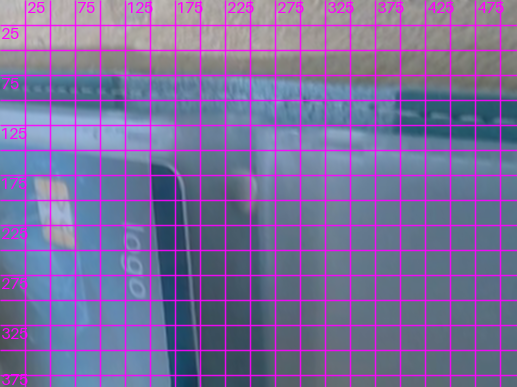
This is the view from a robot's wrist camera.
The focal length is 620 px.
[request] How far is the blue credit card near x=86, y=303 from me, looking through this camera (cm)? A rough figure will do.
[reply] 10 centimetres
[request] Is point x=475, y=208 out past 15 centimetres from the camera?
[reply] no
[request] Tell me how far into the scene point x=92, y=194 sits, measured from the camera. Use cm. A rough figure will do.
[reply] 9 centimetres
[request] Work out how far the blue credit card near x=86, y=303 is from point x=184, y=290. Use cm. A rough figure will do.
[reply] 2 centimetres
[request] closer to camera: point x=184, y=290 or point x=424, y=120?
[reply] point x=424, y=120
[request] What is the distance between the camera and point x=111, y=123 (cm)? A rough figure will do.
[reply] 9 centimetres
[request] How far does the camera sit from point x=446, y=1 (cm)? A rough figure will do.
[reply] 7 centimetres
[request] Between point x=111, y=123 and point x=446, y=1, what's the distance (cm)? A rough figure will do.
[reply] 5 centimetres
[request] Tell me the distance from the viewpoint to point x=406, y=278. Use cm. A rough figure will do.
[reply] 7 centimetres
